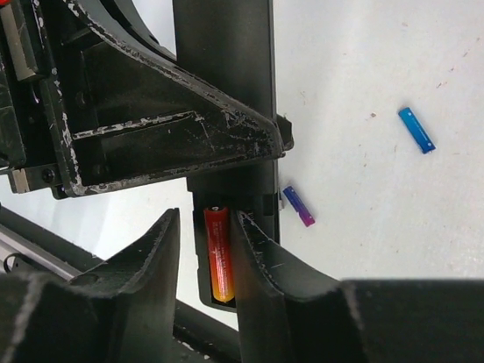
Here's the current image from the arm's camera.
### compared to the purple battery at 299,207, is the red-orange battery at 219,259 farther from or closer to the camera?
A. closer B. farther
A.

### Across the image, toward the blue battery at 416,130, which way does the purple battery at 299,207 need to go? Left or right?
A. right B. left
A.

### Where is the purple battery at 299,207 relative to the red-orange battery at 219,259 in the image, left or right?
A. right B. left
A.

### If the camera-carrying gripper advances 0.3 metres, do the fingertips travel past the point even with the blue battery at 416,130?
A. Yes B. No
A.

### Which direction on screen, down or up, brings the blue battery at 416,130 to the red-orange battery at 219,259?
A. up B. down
B.

